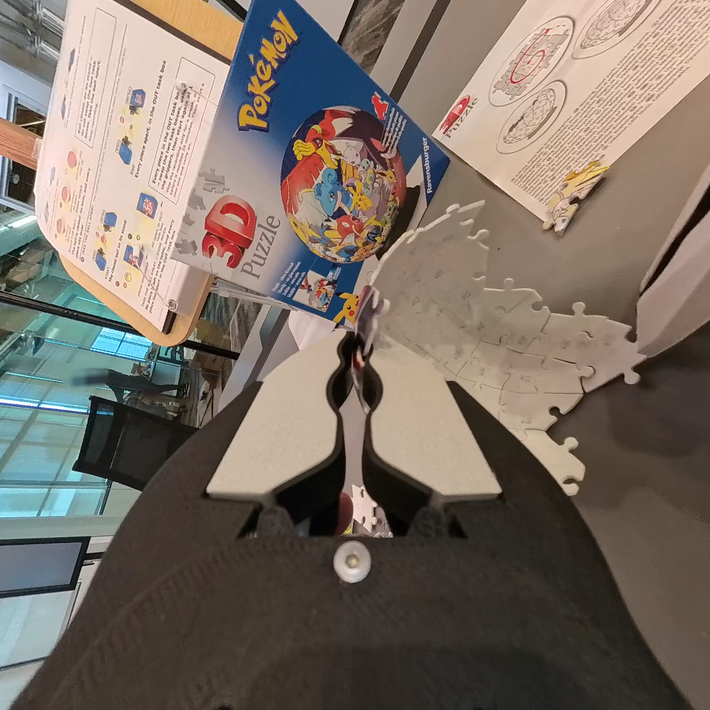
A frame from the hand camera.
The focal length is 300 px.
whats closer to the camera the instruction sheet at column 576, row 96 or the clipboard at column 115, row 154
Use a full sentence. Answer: The nearer to the camera, of the instruction sheet at column 576, row 96 and the clipboard at column 115, row 154, is the instruction sheet.
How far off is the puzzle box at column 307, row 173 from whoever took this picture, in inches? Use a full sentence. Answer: The photo places the puzzle box at column 307, row 173 at a depth of 10 inches.
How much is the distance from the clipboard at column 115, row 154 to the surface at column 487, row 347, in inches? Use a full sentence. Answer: The clipboard at column 115, row 154 and the surface at column 487, row 347 sit about 17 inches from each other.
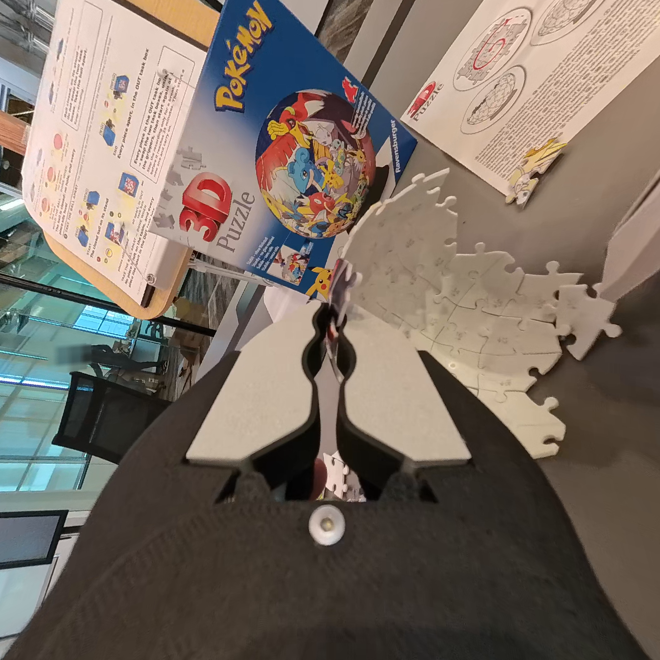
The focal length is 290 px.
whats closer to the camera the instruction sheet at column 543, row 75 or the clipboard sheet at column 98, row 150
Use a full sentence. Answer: The nearer to the camera, of the instruction sheet at column 543, row 75 and the clipboard sheet at column 98, row 150, is the instruction sheet.
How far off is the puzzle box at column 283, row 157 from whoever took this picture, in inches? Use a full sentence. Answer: The photo places the puzzle box at column 283, row 157 at a depth of 10 inches.
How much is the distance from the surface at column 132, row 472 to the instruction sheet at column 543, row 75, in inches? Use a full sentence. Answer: The surface at column 132, row 472 and the instruction sheet at column 543, row 75 sit about 12 inches from each other.
